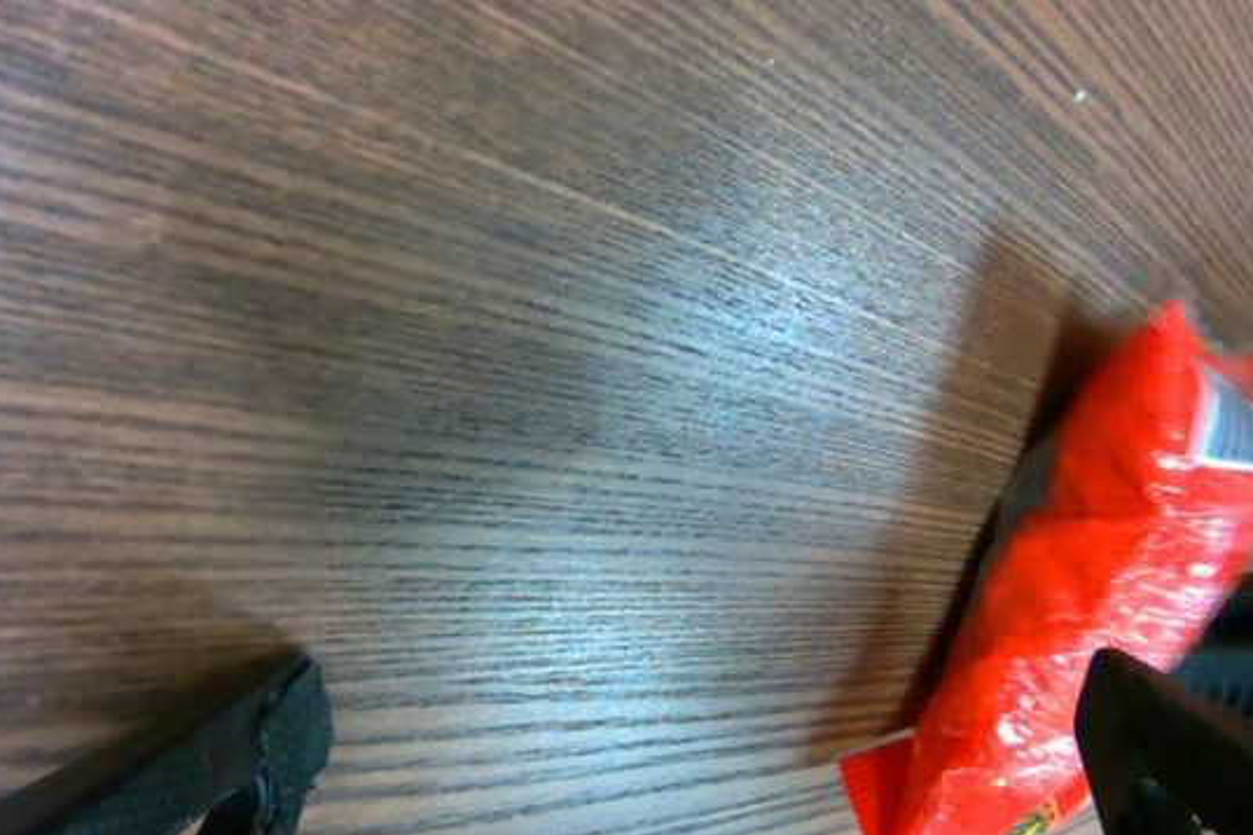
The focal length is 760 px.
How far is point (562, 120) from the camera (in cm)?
9.0
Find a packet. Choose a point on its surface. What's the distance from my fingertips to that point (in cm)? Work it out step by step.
Where the fingertips would meet: at (693, 692), depth ~ 9.5 cm
Packet: at (1111, 583), depth ~ 16.2 cm
Ahead = object depth - fingertip depth = 16.2 - 9.5 = 6.7 cm
Right of the fingertips ~ 8.9 cm
Down from the fingertips ~ 0.1 cm
Total distance = sqrt(ahead**2 + right**2 + down**2) = sqrt(6.7**2 + 8.9**2 + 0.1**2) = 11.1 cm
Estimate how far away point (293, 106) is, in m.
0.075
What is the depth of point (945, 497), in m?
0.169
